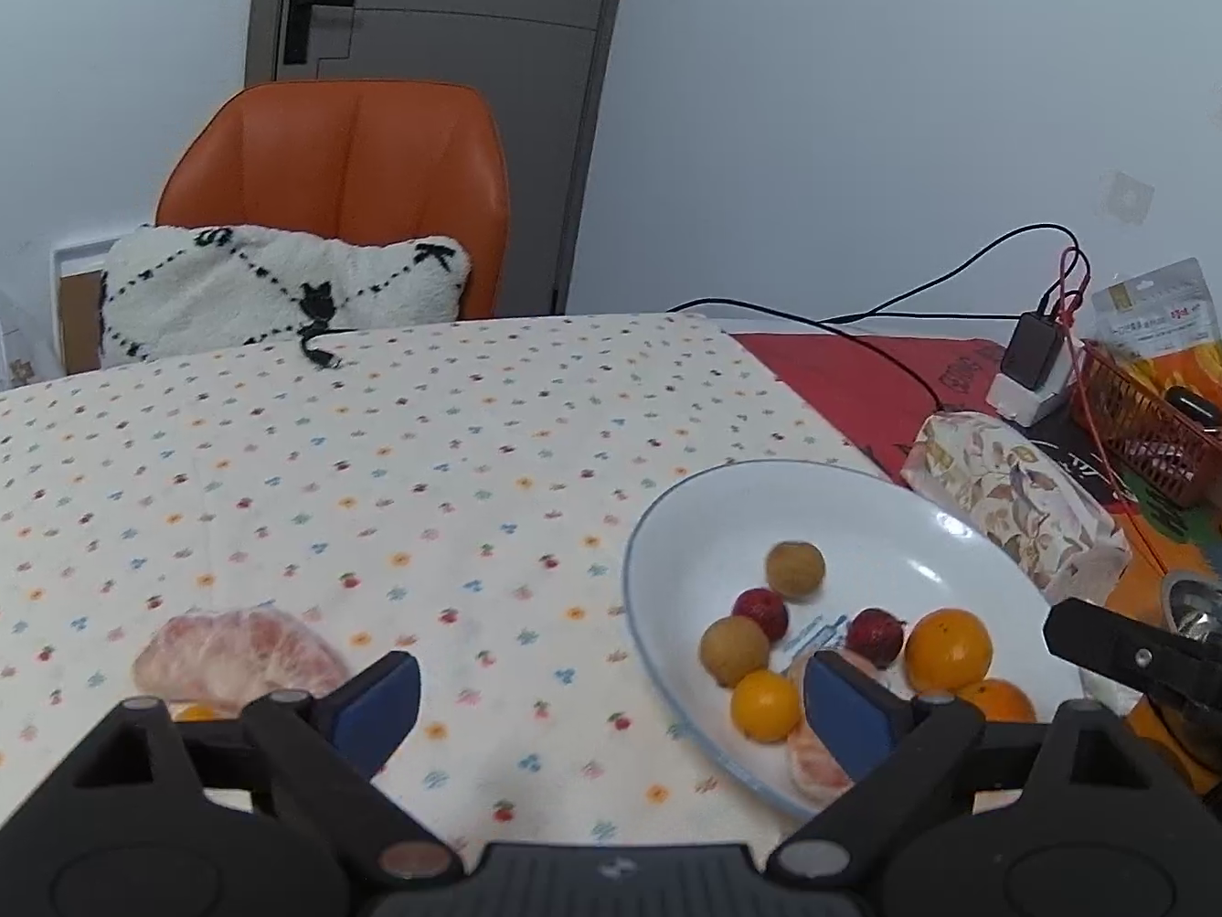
To make the pale brown round fruit at (731, 649) bump the small orange fruit at (950, 649) by a sideways shove, should the shove go rightward or leftward, as the camera sees it? rightward
If the camera pans steadily, which direction, left or right, keeps the white plate at (894, 550) in view the longest? right
Which way would a fan aimed from the smaller orange at (1005, 703) at the pale brown round fruit at (731, 649) push the air, left or right as seen by the camera? left
